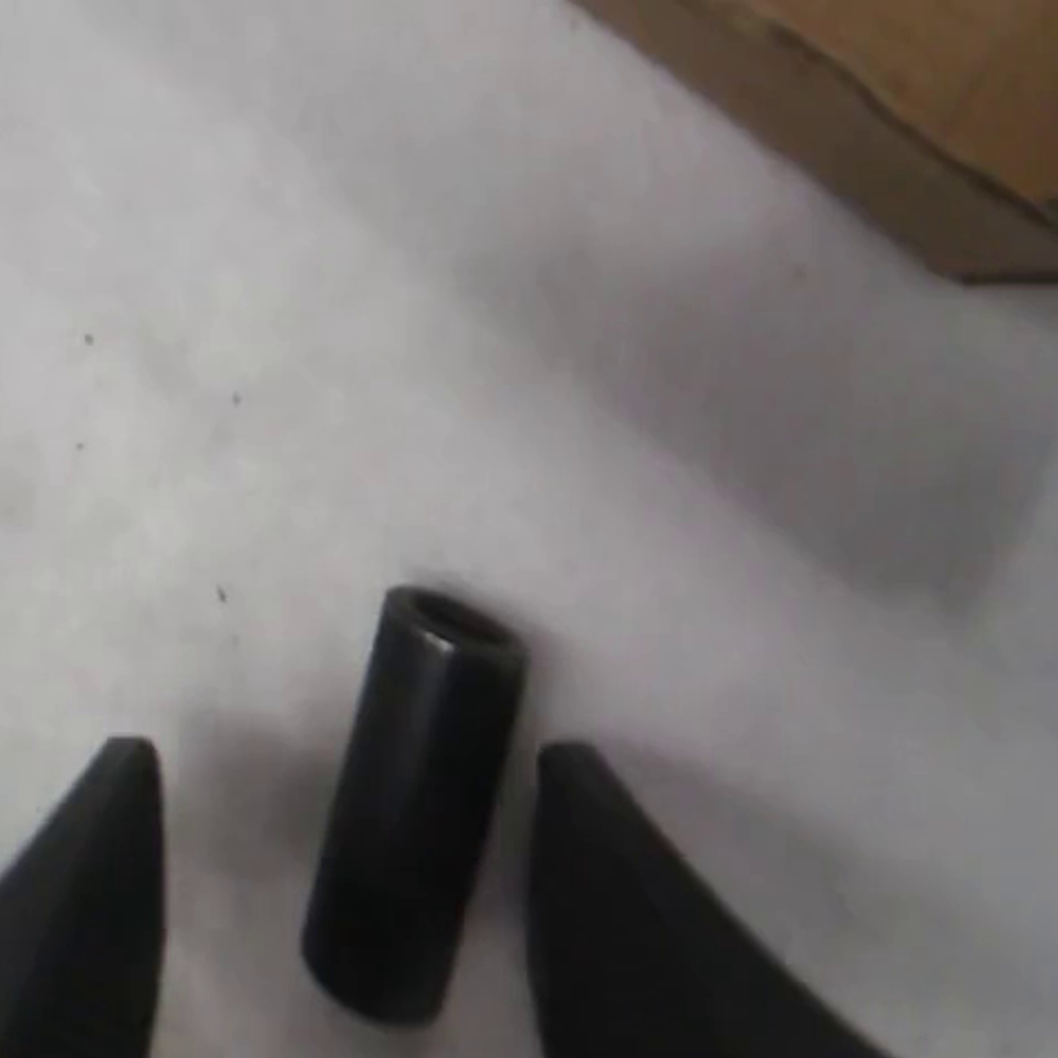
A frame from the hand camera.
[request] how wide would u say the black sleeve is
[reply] 16 mm
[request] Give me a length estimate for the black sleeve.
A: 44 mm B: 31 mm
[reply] A
